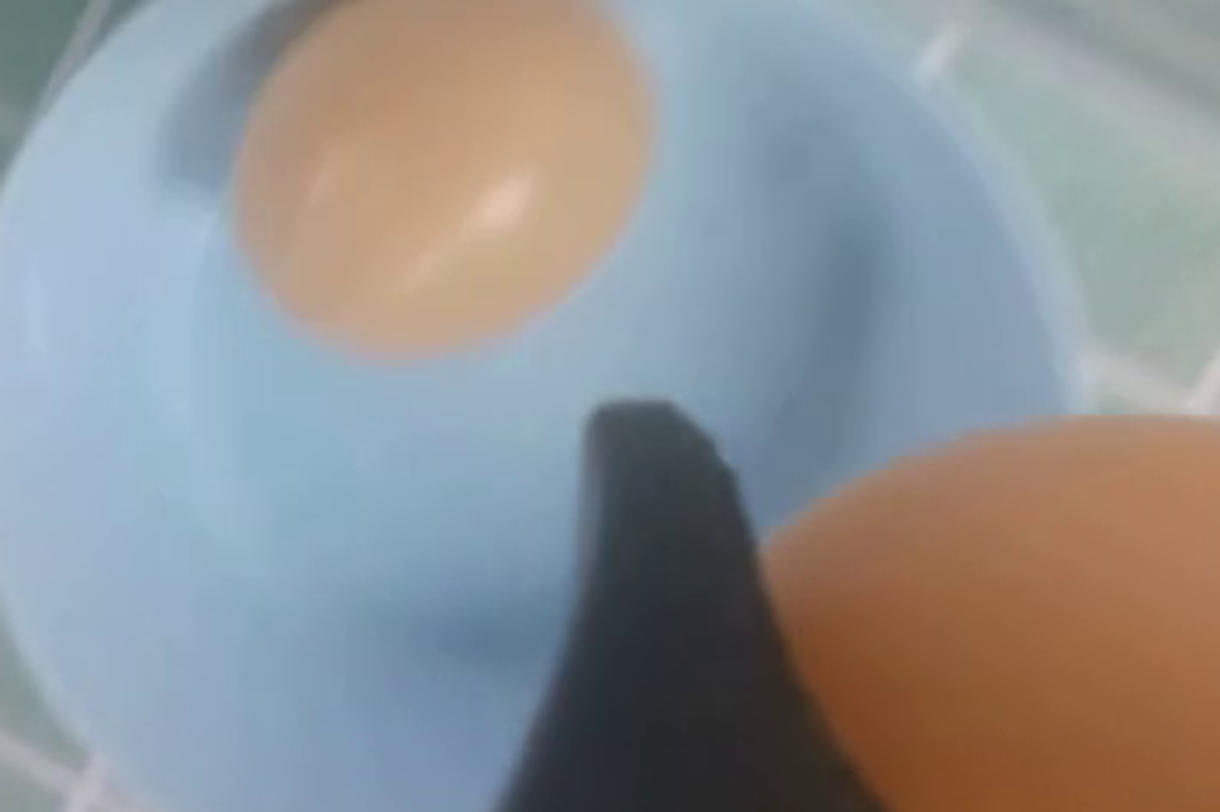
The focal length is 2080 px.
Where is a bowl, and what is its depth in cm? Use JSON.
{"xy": [153, 558], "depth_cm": 25.6}
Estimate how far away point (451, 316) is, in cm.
22.9
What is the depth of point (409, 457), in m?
0.269
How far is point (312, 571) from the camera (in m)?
0.270
